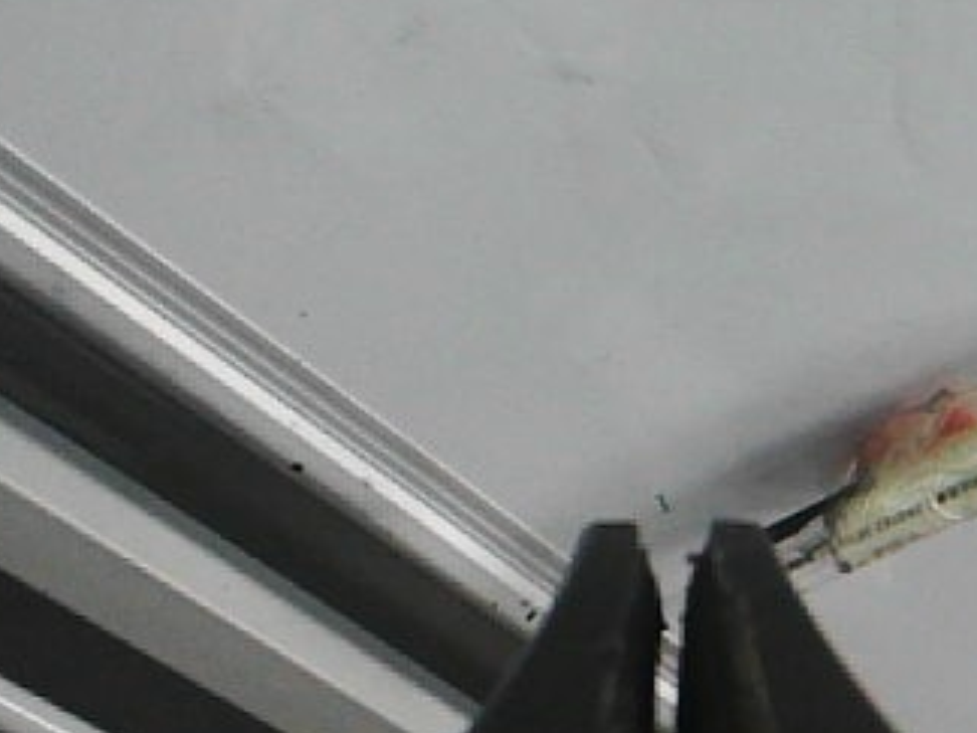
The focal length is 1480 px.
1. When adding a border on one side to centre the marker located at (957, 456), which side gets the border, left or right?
Right
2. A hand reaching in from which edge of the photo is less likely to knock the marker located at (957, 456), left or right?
Left
